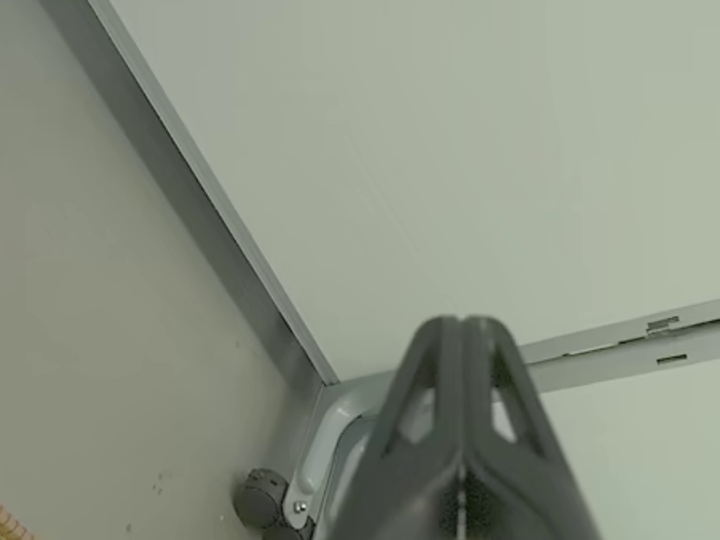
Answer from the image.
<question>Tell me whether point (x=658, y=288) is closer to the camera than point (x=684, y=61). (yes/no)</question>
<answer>no</answer>
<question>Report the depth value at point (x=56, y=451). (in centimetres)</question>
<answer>67 cm</answer>
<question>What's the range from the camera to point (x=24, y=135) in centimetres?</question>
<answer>73 cm</answer>
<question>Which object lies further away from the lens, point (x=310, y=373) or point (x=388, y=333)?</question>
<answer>point (x=310, y=373)</answer>
